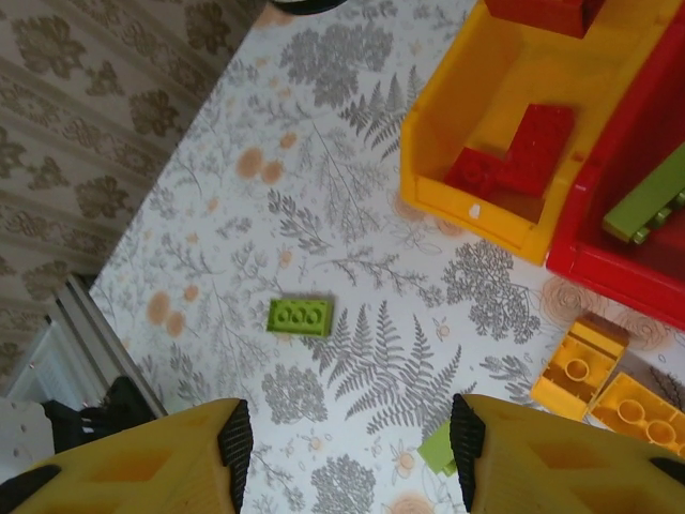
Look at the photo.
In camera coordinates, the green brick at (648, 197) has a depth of 24.7 cm.
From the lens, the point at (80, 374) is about 53.2 cm away.
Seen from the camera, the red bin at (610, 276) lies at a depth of 24.3 cm.
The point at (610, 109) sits 23.1 cm from the camera.
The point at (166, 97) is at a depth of 58.9 cm.
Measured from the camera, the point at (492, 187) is 31.8 cm away.
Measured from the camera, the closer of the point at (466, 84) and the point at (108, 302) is the point at (466, 84).
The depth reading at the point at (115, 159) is 58.1 cm.
